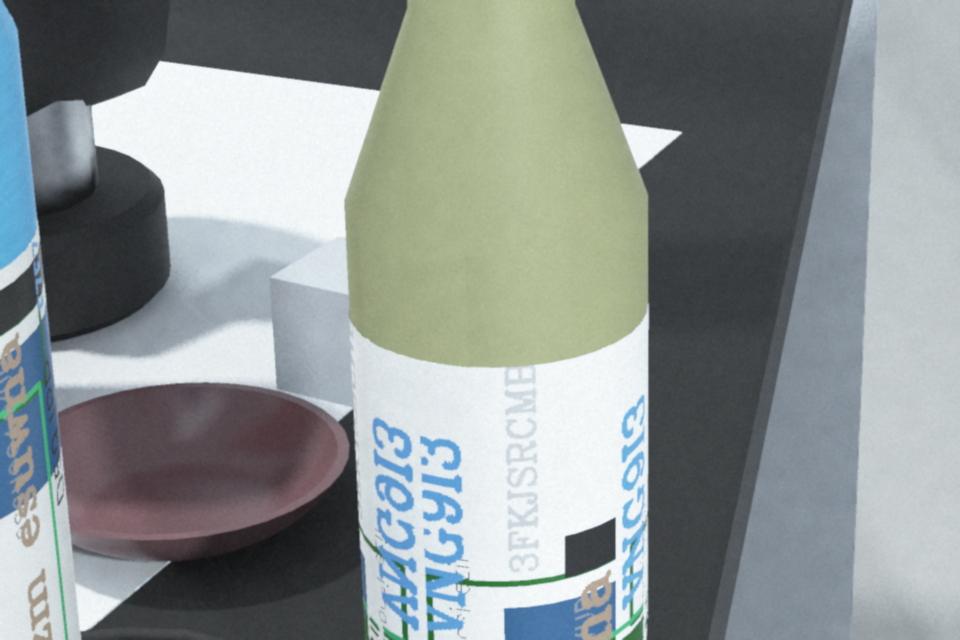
Of the spot at pixel column 400, row 2 and the bowl at pixel column 194, row 468, the more remote from the camera is the spot at pixel column 400, row 2.
The z-distance from the camera to the spot at pixel column 513, row 617 is 49 centimeters.
From the viewpoint of this photo, the spot at pixel column 158, row 513 is 65 centimeters away.
The real-world distance between the spot at pixel column 158, row 513 and the bowl at pixel column 194, row 468 is approximately 3 centimeters.
